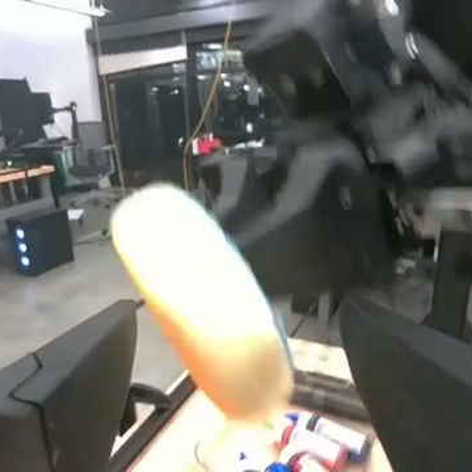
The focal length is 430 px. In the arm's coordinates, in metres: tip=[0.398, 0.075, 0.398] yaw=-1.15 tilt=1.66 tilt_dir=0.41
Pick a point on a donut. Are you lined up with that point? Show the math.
Donut: pixel (202, 304)
Where the gripper would land if it went straight down: (245, 344)
Error right in the picture ≈ -0.011 m
Error up in the picture ≈ 0.005 m
Picture right, in the arm's axes = (cos(yaw), sin(yaw)) = (cos(-1.15), sin(-1.15)) = (0.408, -0.913)
Picture up, in the arm's axes = (-sin(yaw), cos(yaw)) = (0.913, 0.408)
Move = error right × picture right + error up × picture up = -0.011 × (0.408, -0.913) + 0.005 × (0.913, 0.408) = (0.000, 0.012) m
Goal = tip + move = (0.398, 0.075) + (0.000, 0.012) = (0.398, 0.087) m
Length of the move = √(0.000² + 0.012²) = 0.012 m
Lined up (within 0.02 m)? 0.012 < 0.02, so yes
